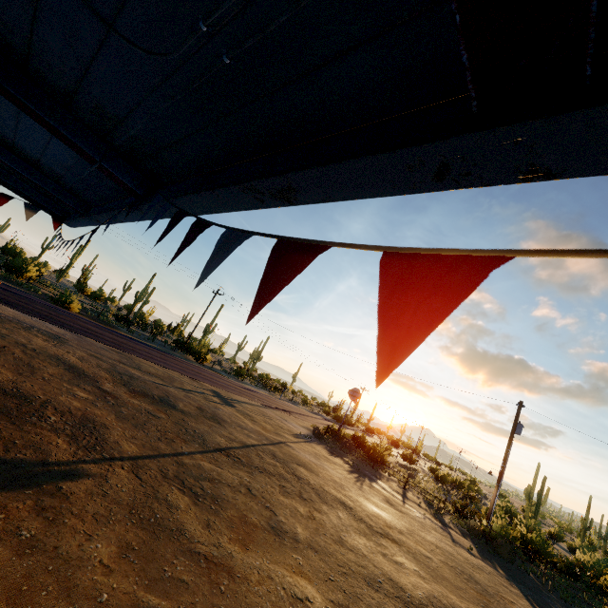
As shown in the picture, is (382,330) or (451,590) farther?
(451,590)

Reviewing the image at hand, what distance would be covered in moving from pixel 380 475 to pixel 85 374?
1900 cm

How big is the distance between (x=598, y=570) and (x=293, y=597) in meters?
29.1

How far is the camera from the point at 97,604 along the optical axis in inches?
133

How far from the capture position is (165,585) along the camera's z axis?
4047 mm

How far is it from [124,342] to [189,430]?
1270 centimetres

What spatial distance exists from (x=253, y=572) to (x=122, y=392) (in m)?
7.84

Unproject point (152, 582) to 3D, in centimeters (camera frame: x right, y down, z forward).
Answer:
(-199, 367, 400)

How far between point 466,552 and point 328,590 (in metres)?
11.0

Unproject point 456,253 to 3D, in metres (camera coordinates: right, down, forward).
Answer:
(0.36, -0.12, 0.72)

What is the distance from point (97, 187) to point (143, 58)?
11.8 feet

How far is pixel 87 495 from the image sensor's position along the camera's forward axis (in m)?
4.92

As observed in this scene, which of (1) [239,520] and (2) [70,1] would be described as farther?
(1) [239,520]

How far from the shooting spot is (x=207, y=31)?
4.83 ft

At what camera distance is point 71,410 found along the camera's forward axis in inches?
293

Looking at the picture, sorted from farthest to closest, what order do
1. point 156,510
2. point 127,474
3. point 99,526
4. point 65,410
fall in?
point 65,410
point 127,474
point 156,510
point 99,526

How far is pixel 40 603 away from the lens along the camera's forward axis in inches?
122

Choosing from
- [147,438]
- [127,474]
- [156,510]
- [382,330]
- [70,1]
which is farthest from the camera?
[147,438]

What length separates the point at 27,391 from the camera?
722 cm

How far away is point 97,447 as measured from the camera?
6.47 meters

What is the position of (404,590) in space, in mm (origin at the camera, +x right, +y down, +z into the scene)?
(2298, 6566, 6969)

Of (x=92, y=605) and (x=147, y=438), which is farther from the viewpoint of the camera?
(x=147, y=438)

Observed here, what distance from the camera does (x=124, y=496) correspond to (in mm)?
5363
